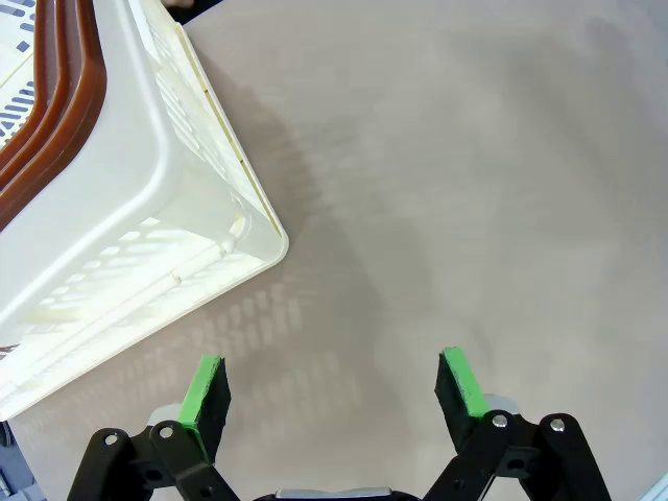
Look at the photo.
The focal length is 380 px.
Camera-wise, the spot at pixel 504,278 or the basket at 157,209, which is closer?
That would be the basket at 157,209.
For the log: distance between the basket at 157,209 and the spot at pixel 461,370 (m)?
They're about 0.108 m apart.
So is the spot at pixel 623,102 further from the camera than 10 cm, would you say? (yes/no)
Yes
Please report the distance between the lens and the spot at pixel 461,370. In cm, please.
It's 11.8 cm away.
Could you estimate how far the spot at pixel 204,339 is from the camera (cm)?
I'd say 25.9 cm.
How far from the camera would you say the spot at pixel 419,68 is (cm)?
Looks like 26.6 cm.
